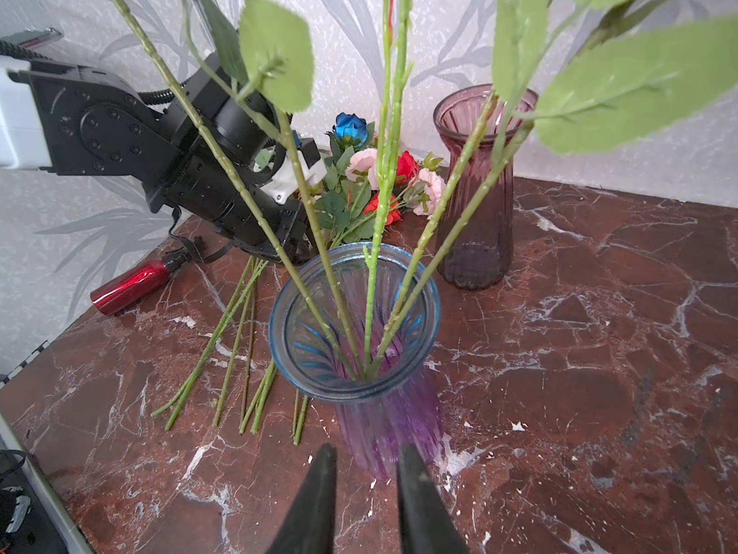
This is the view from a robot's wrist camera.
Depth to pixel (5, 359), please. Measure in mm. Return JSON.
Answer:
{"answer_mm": 550}
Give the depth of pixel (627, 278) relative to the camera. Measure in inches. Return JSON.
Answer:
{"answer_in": 16.0}
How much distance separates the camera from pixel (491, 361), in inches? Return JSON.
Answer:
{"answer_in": 14.7}
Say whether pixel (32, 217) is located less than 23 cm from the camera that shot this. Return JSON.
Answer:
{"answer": false}
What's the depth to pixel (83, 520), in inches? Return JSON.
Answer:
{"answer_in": 13.6}
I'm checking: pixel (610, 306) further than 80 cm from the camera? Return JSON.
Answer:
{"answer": false}
